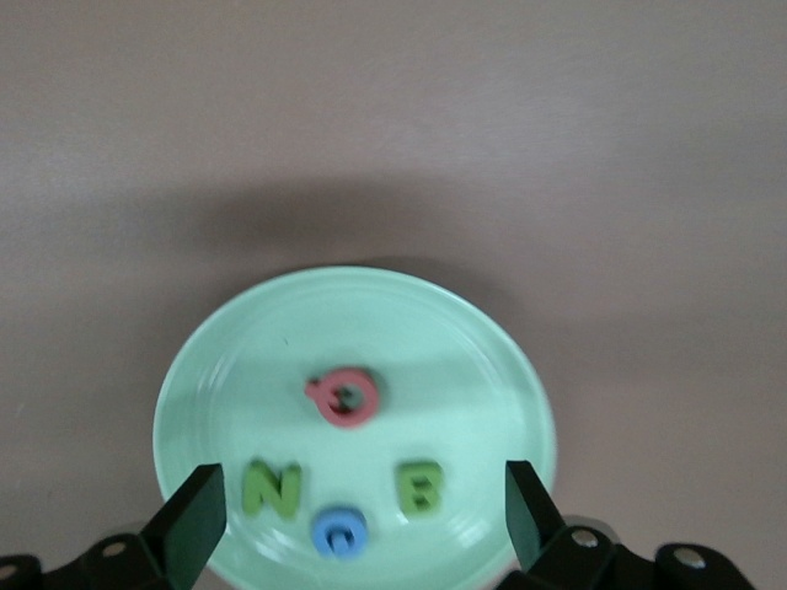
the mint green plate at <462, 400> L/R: right
